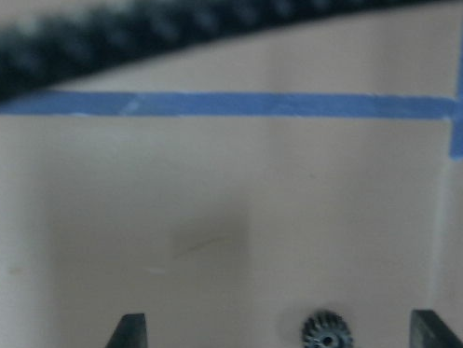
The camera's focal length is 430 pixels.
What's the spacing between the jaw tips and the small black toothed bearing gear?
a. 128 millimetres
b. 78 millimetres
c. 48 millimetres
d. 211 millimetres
c.
